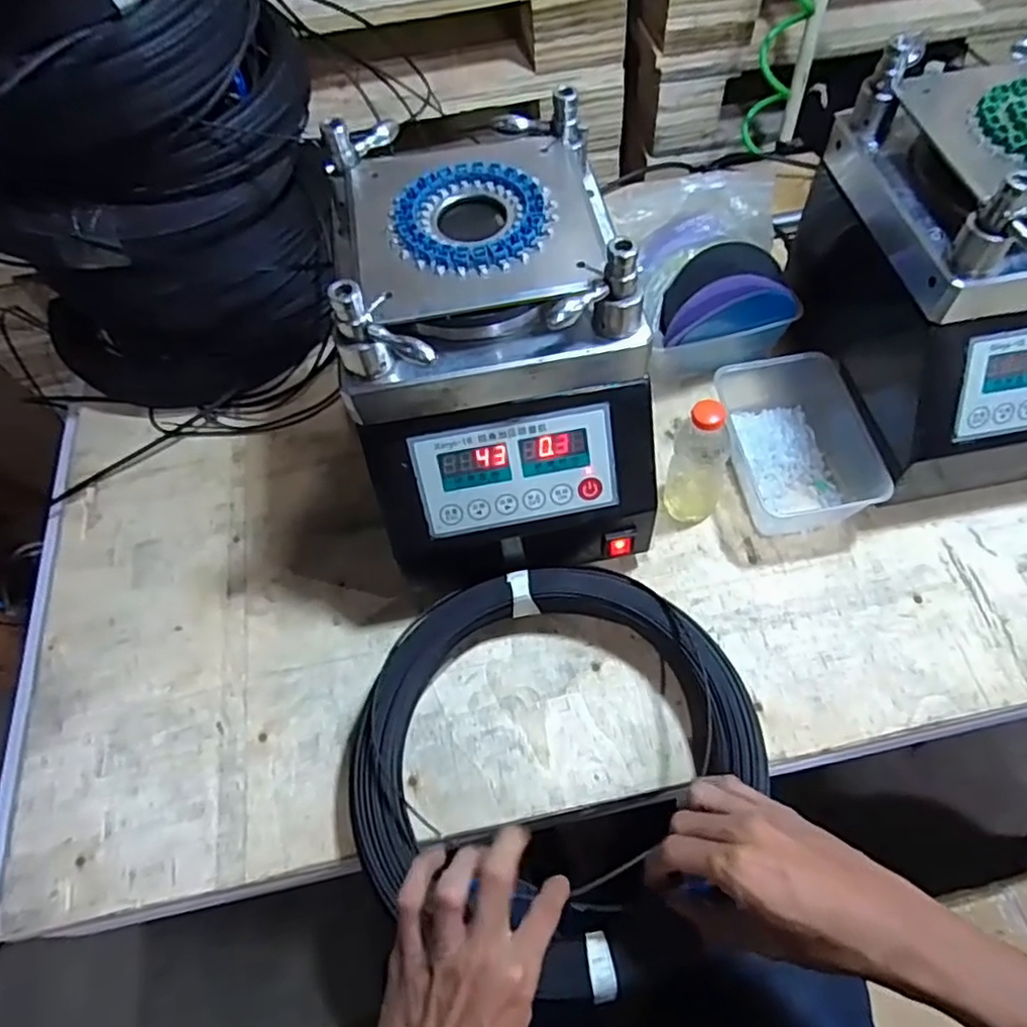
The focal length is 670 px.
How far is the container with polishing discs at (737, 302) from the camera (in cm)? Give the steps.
Edge pixels: (660, 312), (801, 312)
Physical size ~ 14.8 cm
Apparent size = 801 - 660 = 141 px
Distance = focal length * physical size / apparent size = 670 * 14.8 / 141 = 70.3 cm
